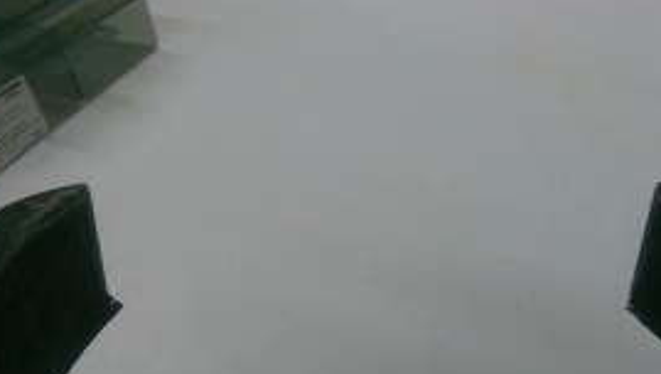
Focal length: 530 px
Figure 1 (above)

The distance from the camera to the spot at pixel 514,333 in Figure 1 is 14.9 centimetres.
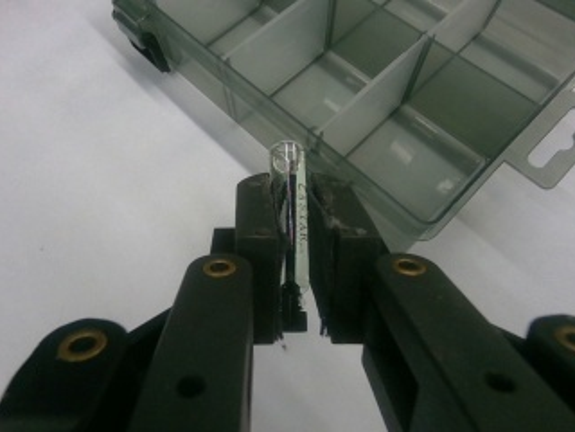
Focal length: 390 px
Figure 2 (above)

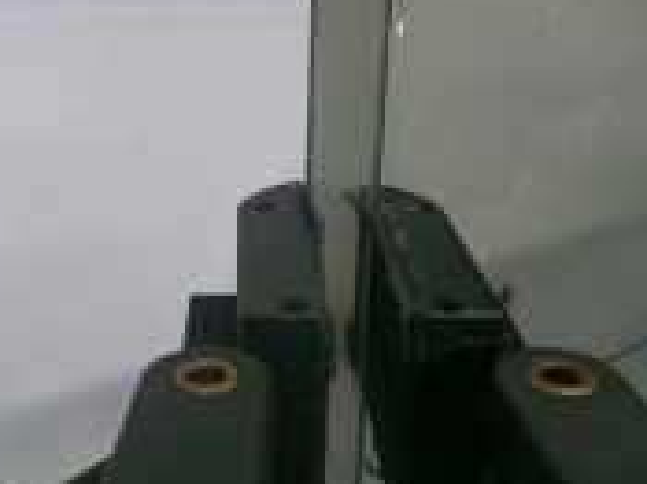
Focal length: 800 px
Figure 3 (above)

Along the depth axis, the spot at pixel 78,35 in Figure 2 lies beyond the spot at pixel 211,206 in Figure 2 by 4.1 centimetres.
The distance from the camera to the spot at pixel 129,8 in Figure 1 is 28.1 centimetres.
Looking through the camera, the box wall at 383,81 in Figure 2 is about 15.0 centimetres away.
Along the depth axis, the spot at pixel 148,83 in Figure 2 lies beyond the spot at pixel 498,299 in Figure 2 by 3.9 centimetres.
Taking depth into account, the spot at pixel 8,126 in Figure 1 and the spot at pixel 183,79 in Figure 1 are 8.6 centimetres apart.
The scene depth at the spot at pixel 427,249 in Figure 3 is 9.4 centimetres.
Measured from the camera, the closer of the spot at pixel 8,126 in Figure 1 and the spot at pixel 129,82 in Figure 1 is the spot at pixel 8,126 in Figure 1.
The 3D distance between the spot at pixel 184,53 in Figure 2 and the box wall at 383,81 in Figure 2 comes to 8.5 centimetres.
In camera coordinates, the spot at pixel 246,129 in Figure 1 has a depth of 24.1 centimetres.
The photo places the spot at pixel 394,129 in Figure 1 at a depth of 22.8 centimetres.
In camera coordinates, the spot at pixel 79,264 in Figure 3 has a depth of 17.6 centimetres.
